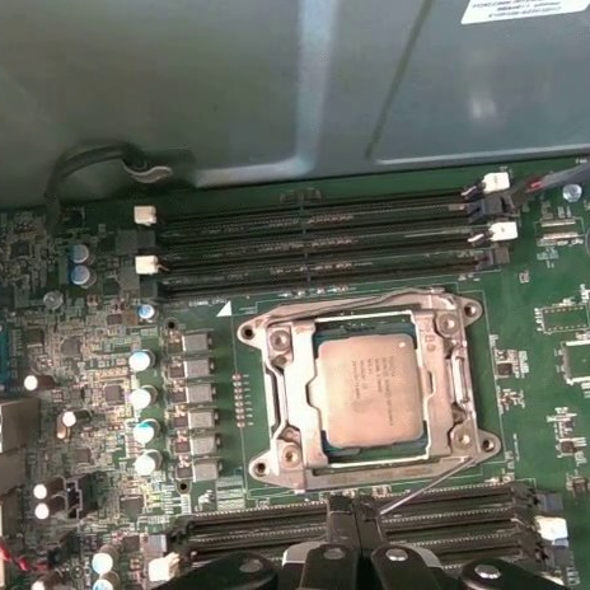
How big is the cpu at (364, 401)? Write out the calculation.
Physical size ≈ 4.4 cm
Edges: (357, 335), (370, 446)
Size in the image = √((370 - 357)² + (446 - 335)²) = 112 px
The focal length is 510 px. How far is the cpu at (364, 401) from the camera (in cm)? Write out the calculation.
Depth = focal length × physical size / size in the image = 510 × 4.4 / 112 = 20.0 cm
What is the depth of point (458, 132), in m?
0.191
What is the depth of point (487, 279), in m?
0.216
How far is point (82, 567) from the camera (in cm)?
20.3
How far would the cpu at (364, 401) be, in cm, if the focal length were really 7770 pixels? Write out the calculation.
Depth = focal length × physical size / size in the image = 7770 × 4.4 / 112 = 305.2 cm
